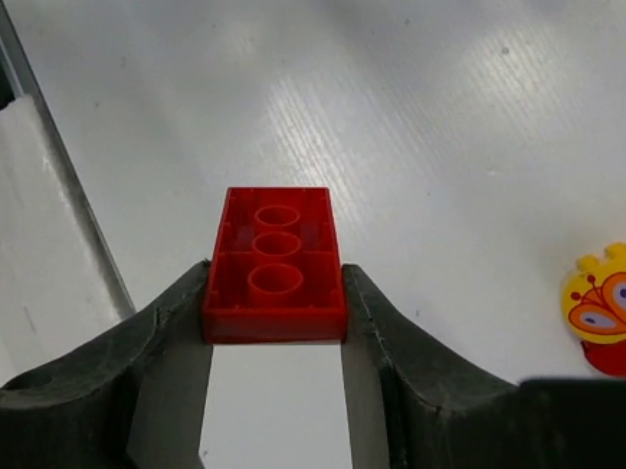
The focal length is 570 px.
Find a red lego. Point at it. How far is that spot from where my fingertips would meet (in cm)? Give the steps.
Where the fingertips would meet: at (277, 275), depth ≈ 14.9 cm
Red lego: at (275, 291), depth ≈ 13.2 cm
Forward = object depth − fingertip depth = 13.2 − 14.9 = -1.7 cm
Right of the fingertips ≈ 0.0 cm
Down from the fingertips ≈ 0.2 cm
Total distance = √(forward² + right² + down²) = √((-1.7)² + 0.0² + 0.2²) = 1.7 cm
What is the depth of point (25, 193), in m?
0.48
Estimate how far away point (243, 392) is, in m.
0.40
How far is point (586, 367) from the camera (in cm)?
31.9
